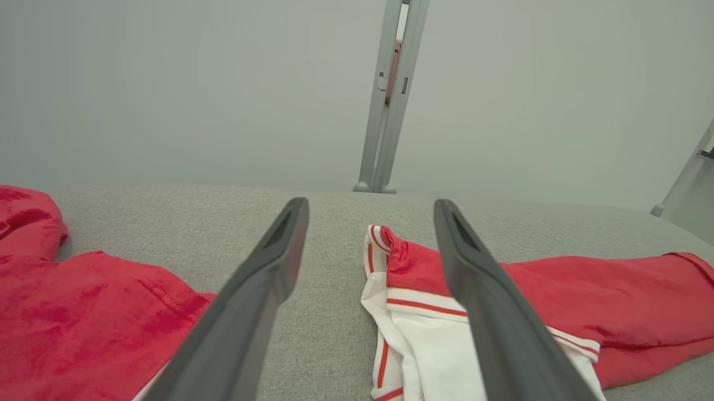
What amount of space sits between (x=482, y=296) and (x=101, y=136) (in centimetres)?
81.2

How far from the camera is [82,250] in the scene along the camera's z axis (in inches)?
10.97

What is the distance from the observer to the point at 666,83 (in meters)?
0.761

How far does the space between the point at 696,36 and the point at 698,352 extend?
0.889m

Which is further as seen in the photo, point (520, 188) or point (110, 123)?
point (520, 188)

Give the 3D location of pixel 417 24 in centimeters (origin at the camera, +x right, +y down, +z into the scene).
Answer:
(12.3, -35.7, 61.6)

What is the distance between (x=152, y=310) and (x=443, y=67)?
666 millimetres

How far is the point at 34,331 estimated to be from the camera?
188mm

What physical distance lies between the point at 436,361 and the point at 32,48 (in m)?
0.827

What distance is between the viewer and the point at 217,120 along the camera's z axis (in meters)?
0.658

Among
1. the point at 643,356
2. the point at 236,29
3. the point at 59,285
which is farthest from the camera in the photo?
the point at 236,29

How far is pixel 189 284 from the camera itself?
26.0 centimetres

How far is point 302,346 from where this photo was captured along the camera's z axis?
0.740 feet

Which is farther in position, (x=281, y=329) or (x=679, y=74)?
(x=679, y=74)

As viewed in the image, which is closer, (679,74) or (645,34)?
(645,34)

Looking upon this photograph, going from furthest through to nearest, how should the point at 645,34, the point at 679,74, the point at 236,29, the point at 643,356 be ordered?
the point at 679,74, the point at 645,34, the point at 236,29, the point at 643,356

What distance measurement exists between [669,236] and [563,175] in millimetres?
389

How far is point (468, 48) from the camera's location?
653 millimetres

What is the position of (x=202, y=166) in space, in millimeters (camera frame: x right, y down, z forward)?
(-348, -78, 703)

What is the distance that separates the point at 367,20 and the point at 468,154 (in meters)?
0.396

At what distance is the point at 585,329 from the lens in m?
0.238

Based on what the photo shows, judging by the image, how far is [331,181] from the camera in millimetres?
770

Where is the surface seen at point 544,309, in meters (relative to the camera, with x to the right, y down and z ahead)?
(0.155, 0.090, 0.255)
